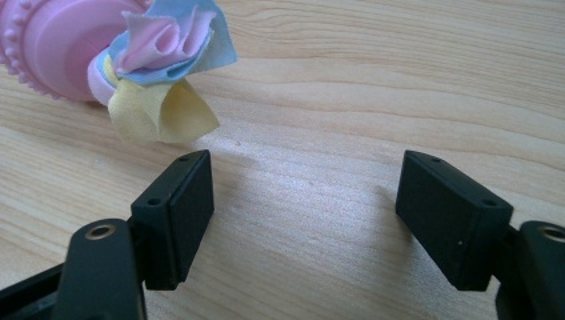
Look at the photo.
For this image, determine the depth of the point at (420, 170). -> about 7.9 centimeters
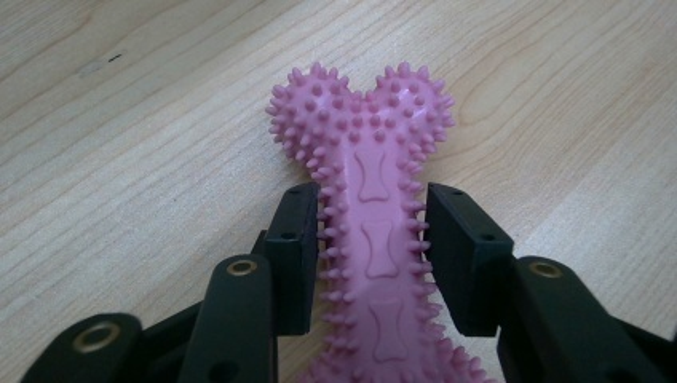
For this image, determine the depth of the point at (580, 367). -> about 4.6 centimeters
